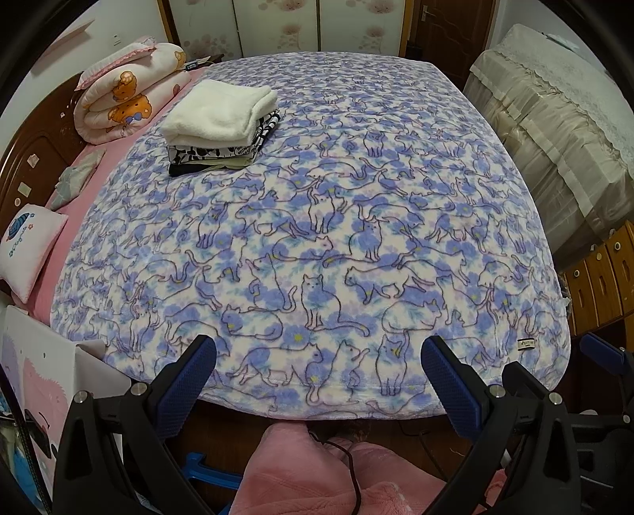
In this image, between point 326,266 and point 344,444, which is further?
point 344,444

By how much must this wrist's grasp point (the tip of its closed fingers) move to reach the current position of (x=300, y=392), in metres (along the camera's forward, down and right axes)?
(0.241, 0.171, -0.026)

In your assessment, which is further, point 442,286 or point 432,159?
point 432,159

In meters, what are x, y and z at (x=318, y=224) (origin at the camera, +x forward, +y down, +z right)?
(0.505, -0.093, 0.005)

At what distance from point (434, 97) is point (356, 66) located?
1.602 ft

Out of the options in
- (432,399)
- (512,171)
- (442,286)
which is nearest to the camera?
(432,399)

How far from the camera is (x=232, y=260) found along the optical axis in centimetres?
47.7

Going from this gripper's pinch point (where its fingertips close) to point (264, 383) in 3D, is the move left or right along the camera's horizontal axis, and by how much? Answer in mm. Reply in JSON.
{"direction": "left", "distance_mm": 88}

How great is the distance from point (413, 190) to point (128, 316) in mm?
731

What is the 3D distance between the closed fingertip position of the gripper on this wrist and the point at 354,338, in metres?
0.29

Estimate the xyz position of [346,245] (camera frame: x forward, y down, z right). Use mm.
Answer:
(480, -46, 59)

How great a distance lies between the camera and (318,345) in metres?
0.40

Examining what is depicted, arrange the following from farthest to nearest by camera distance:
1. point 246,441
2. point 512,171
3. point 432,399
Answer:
point 246,441, point 512,171, point 432,399

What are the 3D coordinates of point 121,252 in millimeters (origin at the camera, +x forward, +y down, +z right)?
(496, -43, -517)

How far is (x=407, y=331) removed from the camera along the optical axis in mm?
402

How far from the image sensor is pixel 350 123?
658 mm

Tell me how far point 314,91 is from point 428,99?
480 millimetres

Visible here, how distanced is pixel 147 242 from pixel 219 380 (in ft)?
1.27

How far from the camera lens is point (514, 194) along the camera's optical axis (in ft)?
1.73

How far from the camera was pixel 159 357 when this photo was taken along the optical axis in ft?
1.28

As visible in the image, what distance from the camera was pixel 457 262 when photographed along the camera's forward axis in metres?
0.46

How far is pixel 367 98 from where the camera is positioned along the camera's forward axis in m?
0.75

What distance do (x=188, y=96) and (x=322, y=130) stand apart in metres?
0.42

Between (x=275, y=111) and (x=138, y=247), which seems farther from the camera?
(x=275, y=111)

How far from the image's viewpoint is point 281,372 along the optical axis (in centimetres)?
38.1

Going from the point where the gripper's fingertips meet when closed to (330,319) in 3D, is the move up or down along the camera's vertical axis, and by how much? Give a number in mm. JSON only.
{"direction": "down", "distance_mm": 52}

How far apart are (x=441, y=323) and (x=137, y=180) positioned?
927mm
